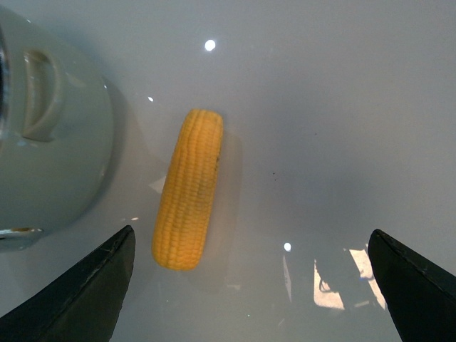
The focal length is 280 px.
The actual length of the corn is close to 15 centimetres.
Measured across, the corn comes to 5 centimetres.
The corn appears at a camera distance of 25 centimetres.
